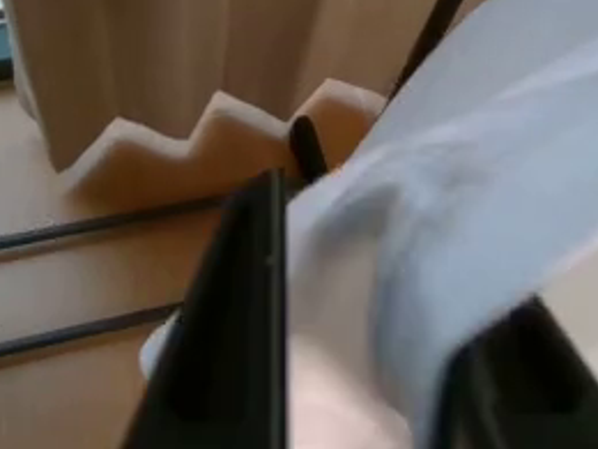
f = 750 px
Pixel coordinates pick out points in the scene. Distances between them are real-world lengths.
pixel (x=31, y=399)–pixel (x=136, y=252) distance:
11.0 in
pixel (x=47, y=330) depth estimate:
45.9 in
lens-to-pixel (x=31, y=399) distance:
44.4 in
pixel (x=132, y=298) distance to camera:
47.6 in
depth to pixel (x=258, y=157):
52.7 in
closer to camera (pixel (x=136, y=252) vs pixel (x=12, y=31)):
pixel (x=12, y=31)
